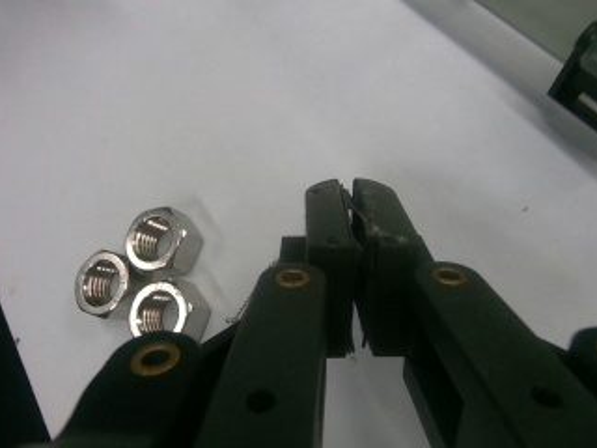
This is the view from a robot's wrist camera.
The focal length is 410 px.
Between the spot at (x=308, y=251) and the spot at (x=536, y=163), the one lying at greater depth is the spot at (x=536, y=163).
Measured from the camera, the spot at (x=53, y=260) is 15.5 centimeters away.
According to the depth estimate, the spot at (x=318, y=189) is 10.4 centimeters from the camera.
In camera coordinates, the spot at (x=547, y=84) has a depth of 11.5 centimeters.
